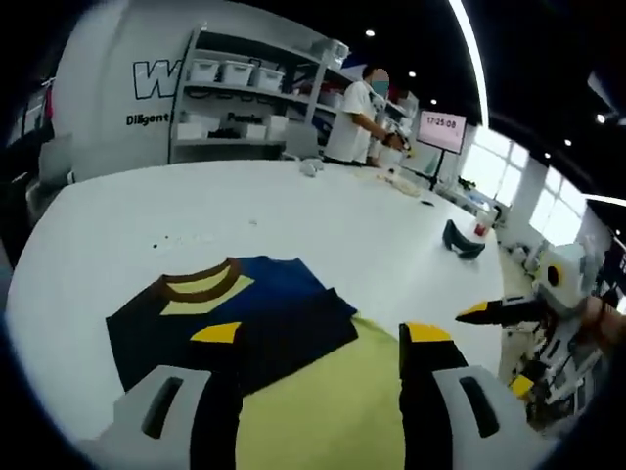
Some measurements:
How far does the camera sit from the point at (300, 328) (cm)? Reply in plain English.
Looks like 24.9 centimeters.

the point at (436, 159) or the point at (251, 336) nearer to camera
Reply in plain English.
The point at (251, 336) is closer to the camera.

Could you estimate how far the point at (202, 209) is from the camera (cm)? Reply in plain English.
It's 45.1 centimeters away.

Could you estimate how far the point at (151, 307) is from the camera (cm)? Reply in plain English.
About 19.5 centimeters.

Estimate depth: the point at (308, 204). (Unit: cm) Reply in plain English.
The point at (308, 204) sits about 62.4 centimeters away.

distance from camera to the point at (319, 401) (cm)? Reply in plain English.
Its depth is about 16.9 centimeters.

